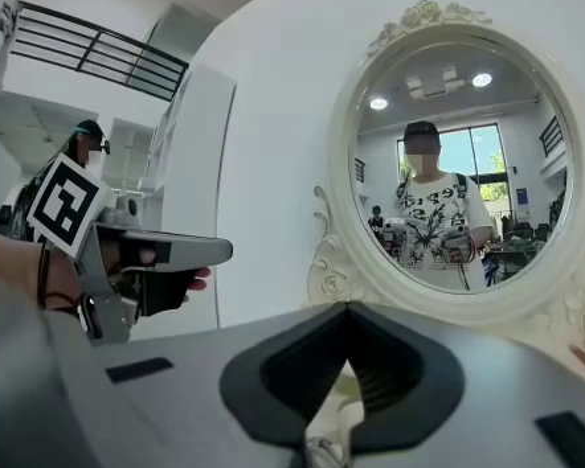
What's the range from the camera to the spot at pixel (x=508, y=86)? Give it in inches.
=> 6.7 in
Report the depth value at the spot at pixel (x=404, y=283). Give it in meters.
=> 0.326 m
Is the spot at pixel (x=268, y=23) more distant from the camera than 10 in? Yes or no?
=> yes
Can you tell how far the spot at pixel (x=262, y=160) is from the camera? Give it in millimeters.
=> 688 mm
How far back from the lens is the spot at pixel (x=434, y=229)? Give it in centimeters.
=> 31.3 cm
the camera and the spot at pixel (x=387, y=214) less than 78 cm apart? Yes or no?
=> yes
